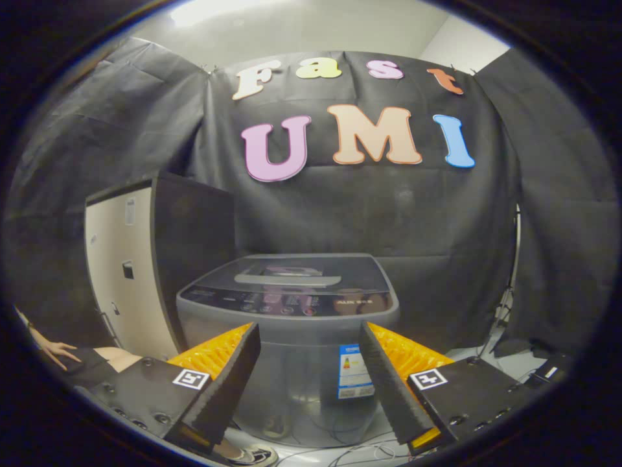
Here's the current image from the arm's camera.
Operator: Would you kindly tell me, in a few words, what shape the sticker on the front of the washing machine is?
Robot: An upright rectangle
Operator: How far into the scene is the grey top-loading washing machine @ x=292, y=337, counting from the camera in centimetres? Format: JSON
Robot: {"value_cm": 25.7}
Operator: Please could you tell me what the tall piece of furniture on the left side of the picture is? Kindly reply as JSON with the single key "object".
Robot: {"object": "cabinet"}
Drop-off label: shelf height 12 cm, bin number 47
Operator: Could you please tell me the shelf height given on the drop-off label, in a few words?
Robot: 12 cm
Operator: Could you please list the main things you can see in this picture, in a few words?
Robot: Washing machine, cabinet, colourful letters, black cloth, gripper jaws, a hand
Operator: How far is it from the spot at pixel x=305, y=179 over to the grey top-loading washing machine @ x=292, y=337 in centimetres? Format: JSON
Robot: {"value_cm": 62.1}
